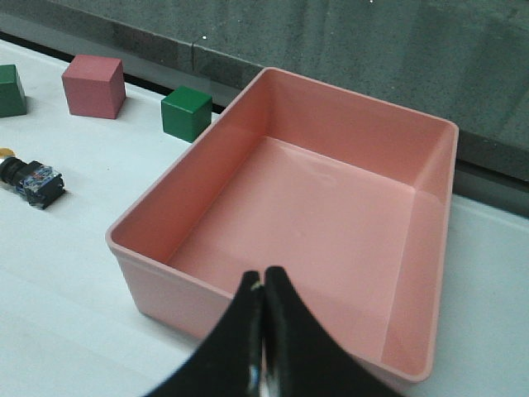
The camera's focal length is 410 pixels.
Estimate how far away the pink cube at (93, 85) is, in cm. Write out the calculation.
Actual size ≈ 7.9 cm
Edges: (90, 115), (96, 56)
Size in pixels = √((96 - 90)² + (115 - 56)²) = 59 px
Distance = focal length · actual size / size in pixels = 410 · 7.9 / 59 = 54.9 cm
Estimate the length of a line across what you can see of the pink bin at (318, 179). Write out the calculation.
Actual size ≈ 24.2 cm
Edges: (154, 184), (444, 249)
Size in pixels = √((444 - 154)² + (249 - 184)²) = 297 px
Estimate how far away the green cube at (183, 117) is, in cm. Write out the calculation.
Actual size ≈ 6.6 cm
Edges: (177, 136), (193, 90)
Size in pixels = √((193 - 177)² + (136 - 90)²) = 49 px
Distance = focal length · actual size / size in pixels = 410 · 6.6 / 49 = 55.2 cm
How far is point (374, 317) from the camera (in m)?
0.387
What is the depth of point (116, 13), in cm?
56.9
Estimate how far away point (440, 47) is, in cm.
64.4
